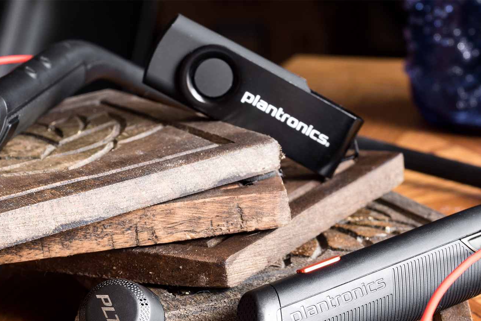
Input: For a two-finger grasp, how wide is the swivel metal cover of flash drive @ (249,93)?
Output: ~0.019 metres
Input: How long is the swivel metal cover of flash drive @ (249,93) in actual size?
Output: ~0.059 metres
Input: What distance separates the swivel metal cover of flash drive @ (249,93) from the camera?
Output: ~0.258 metres
Input: I need the width of the plantronics logo on neckband @ (335,301).
Output: ~0.004 metres
Input: How far are the plantronics logo on neckband @ (335,301) and the swivel metal cover of flash drive @ (249,93) from each other?
Output: ~0.078 metres
